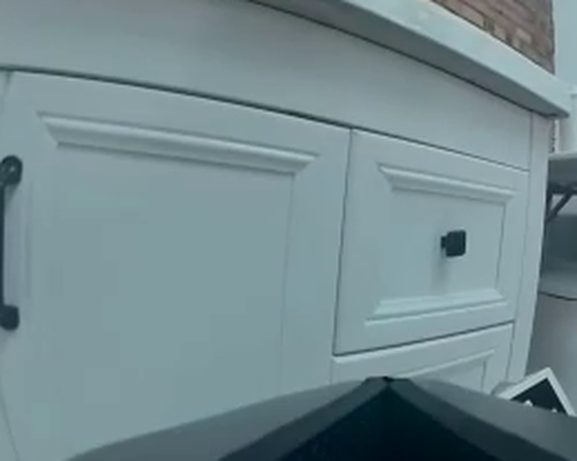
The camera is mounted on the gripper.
1. Has pixel column 243, row 326 got more than 700 millimeters of space between it and the camera? (yes/no)
No.
2. Pixel column 313, row 125 and pixel column 558, row 346: distance? Reply in plain English.
Estimated: 791 millimeters.
3. For my depth test, please say which of pixel column 457, row 12 and pixel column 255, row 324 is the farther object. Reply in plain English.
Pixel column 457, row 12 sits farther back.
4. Estimate depth: pixel column 558, row 346. Reply in plain English.
617 millimeters or so.
5. How far is pixel column 538, row 7 from where the picture was taken? Reply in plain English.
Around 1044 millimeters.
